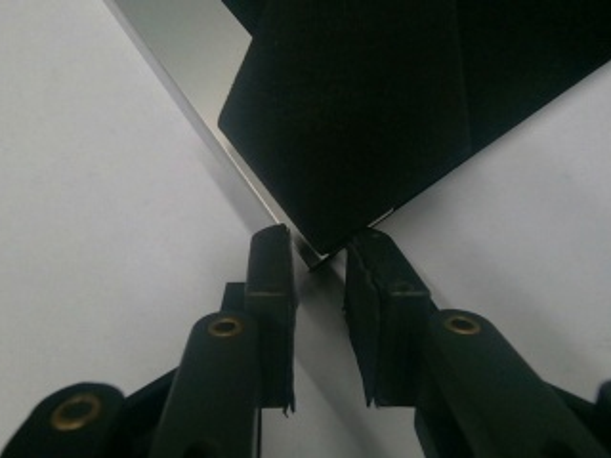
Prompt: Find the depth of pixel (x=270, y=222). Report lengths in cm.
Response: ~10.8 centimetres.

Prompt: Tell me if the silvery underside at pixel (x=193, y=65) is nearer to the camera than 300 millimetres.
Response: Yes.

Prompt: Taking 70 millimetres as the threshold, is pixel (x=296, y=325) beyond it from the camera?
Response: Yes.

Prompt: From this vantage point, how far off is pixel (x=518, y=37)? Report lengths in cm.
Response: ~13.5 centimetres.

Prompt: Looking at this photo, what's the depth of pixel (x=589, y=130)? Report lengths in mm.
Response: ~126 millimetres.

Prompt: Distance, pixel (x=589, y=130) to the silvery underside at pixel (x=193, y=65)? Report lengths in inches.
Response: ~4.9 inches.

